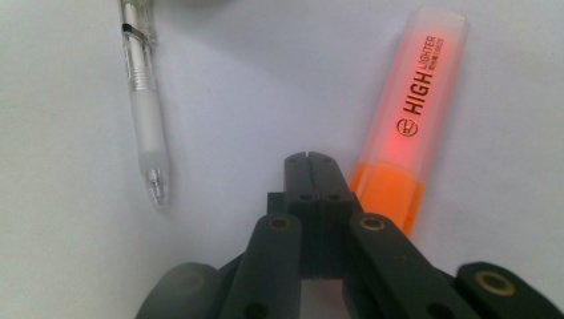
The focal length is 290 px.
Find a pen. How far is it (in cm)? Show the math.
Position in the image: (142, 100)
Opposite edges: (131, 106), (159, 103)
Span in pixels = √((159 - 131)² + (106 - 103)²) = 28 px
Actual span ≈ 1.2 cm
Distance = focal length · actual span / span in pixels = 290 · 1.2 / 28 = 12.4 cm
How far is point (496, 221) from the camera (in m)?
0.10
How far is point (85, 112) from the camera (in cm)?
13.7
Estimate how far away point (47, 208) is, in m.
0.12
